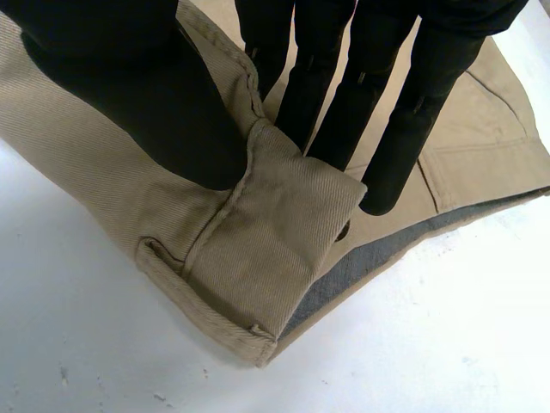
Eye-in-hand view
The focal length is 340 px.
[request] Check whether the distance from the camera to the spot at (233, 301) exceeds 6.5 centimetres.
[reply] yes
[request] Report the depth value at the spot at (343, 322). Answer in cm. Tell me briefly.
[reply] Roughly 15.7 centimetres from the viewpoint.
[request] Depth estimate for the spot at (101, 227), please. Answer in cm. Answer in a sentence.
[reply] It's 13.1 centimetres away.
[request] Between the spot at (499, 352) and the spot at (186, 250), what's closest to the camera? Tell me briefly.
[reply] The spot at (186, 250), by the look of it.
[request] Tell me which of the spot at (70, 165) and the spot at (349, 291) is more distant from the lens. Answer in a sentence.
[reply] The spot at (349, 291), it's more distant.
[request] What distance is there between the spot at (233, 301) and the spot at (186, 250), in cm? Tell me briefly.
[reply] Estimated: 2.5 centimetres.
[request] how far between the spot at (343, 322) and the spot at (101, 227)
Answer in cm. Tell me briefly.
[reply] About 11.2 centimetres.
